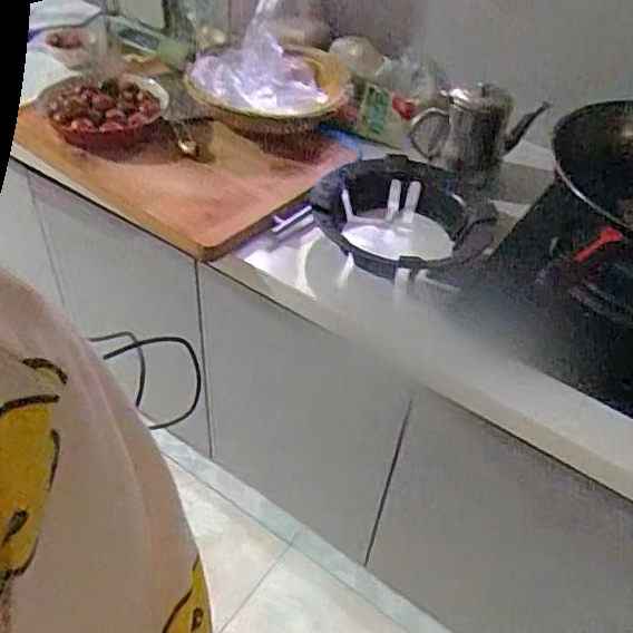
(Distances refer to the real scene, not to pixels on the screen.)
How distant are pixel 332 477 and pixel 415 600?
289 mm

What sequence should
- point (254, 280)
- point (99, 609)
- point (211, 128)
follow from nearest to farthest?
point (99, 609) < point (254, 280) < point (211, 128)

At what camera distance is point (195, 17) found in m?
1.132

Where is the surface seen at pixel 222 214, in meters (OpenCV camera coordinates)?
(-0.127, -0.137, 0.872)

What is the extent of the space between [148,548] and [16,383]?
0.116m

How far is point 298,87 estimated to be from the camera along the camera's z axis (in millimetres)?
1011

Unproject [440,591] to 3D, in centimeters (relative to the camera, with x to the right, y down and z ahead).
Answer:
(23.9, 52.9, 124.8)

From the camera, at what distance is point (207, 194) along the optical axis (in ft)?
2.972

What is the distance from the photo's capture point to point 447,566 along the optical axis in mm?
1231

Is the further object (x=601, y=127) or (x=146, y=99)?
(x=146, y=99)

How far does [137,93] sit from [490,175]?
1.868ft

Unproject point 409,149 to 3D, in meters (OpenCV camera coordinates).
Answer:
(0.146, -0.261, 1.017)

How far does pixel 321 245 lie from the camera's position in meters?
0.865

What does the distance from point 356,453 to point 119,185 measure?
63.5cm

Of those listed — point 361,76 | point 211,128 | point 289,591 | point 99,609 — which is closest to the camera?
point 99,609

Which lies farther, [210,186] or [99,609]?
[210,186]

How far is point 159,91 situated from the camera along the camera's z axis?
1029 millimetres

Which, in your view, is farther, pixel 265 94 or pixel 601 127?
pixel 265 94

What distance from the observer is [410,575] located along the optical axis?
49.91 inches

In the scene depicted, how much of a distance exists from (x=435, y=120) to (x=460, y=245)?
0.644 ft

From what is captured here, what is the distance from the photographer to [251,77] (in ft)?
3.348

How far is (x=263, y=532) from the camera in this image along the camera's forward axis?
1.373 meters

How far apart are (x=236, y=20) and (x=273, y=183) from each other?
355mm
